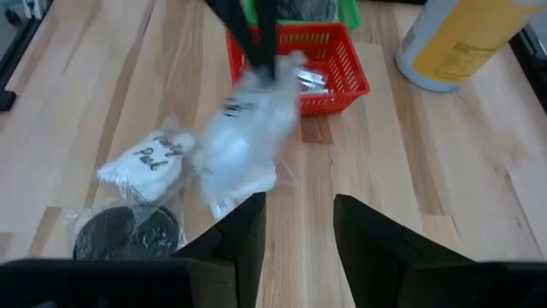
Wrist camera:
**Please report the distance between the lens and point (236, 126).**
14.4 centimeters

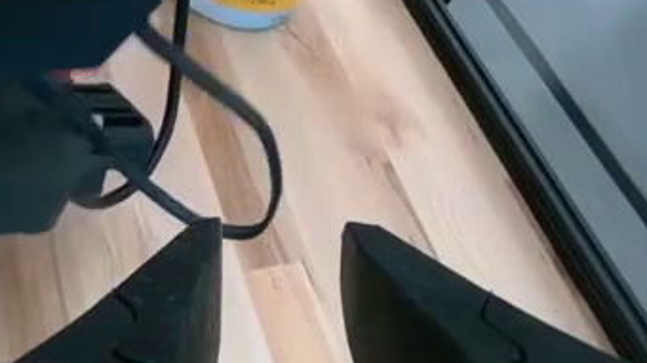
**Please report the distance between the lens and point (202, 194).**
36.2 centimeters

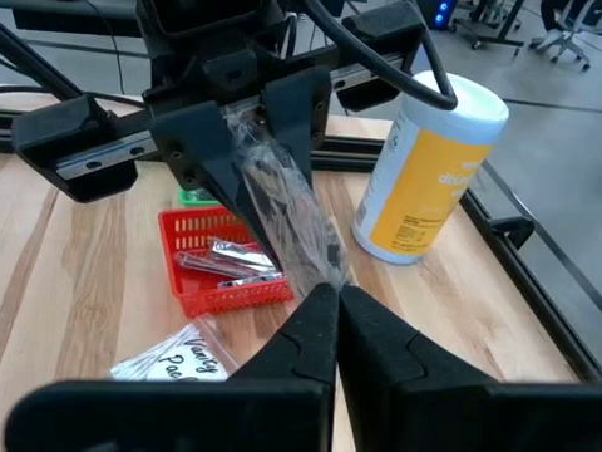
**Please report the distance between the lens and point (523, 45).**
476.6 centimeters

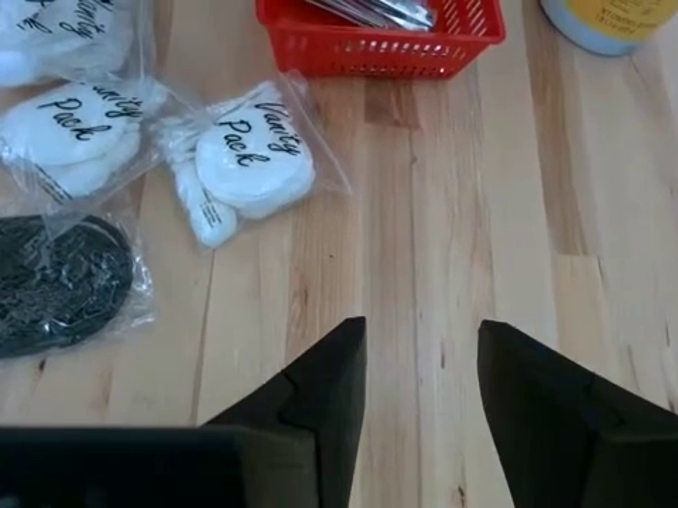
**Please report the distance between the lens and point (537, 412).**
7.1 centimeters

